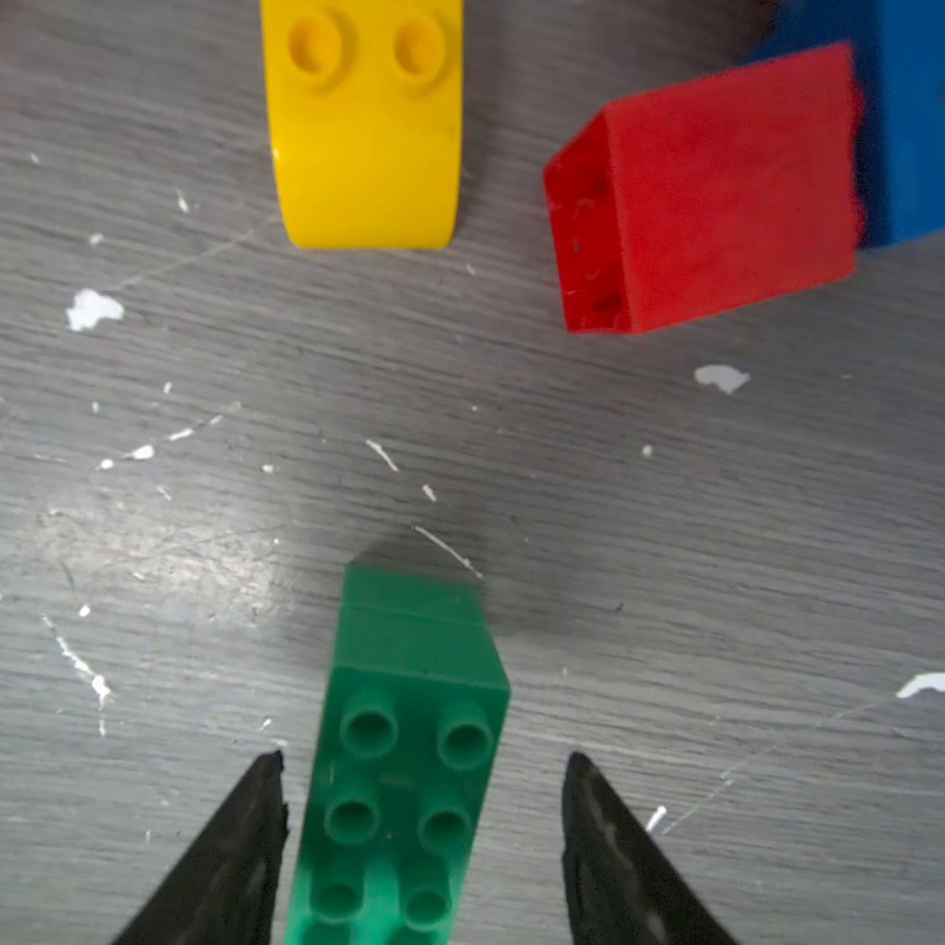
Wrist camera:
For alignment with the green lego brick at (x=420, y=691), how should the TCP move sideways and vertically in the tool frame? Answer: left by 0.3 centimetres and up by 1.7 centimetres
